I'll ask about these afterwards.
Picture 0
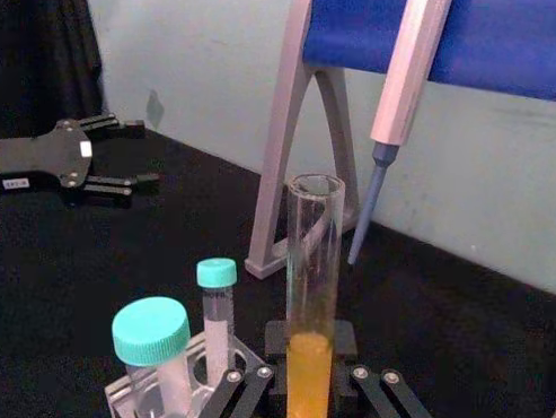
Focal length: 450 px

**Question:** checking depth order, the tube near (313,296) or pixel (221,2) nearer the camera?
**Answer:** The tube near (313,296).

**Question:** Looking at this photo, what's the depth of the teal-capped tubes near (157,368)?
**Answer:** 0.205 m.

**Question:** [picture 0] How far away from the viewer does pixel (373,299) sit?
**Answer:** 0.413 m.

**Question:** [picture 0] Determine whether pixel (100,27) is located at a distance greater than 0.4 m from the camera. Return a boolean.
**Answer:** True

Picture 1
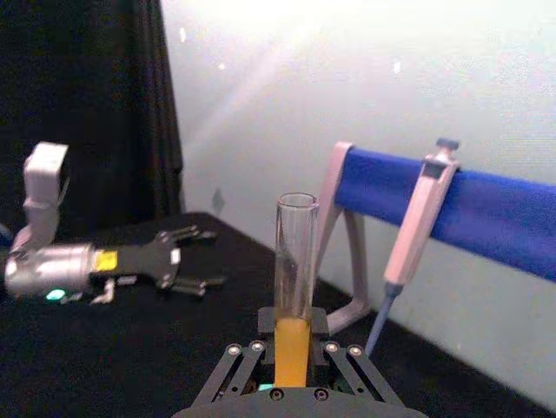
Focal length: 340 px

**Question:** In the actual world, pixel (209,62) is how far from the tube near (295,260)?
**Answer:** 0.772 m.

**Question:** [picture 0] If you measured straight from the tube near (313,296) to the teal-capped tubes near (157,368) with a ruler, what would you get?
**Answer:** 0.106 m.

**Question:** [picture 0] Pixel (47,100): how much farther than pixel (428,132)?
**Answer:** 0.493 m.

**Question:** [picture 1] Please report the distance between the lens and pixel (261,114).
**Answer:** 0.687 m.

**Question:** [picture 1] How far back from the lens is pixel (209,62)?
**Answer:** 0.794 m.

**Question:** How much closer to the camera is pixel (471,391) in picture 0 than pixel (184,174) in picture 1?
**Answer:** 0.704 m.

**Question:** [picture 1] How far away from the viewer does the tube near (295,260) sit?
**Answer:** 0.131 m.

